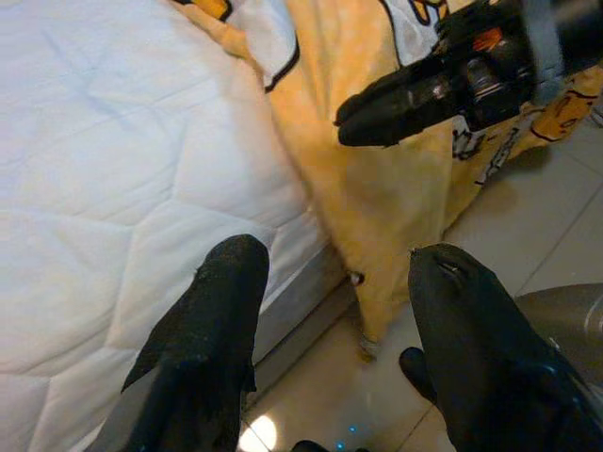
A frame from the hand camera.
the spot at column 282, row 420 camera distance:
781 millimeters
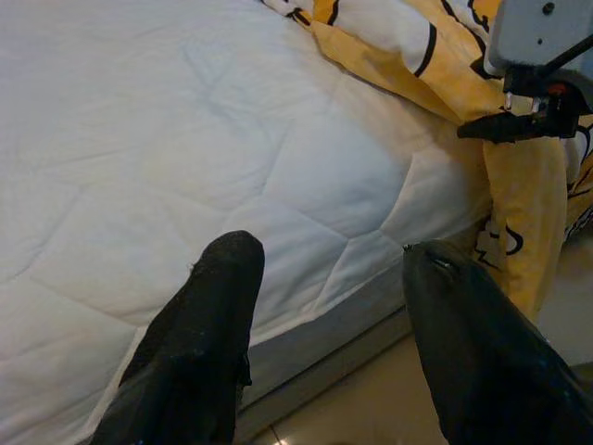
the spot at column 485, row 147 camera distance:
351 millimeters
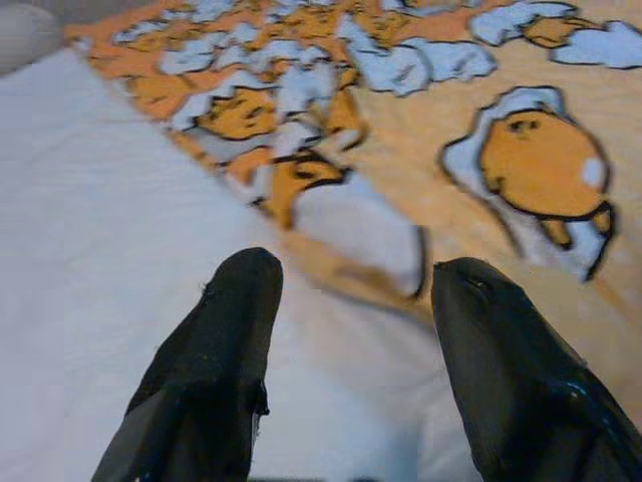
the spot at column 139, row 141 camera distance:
555 millimeters
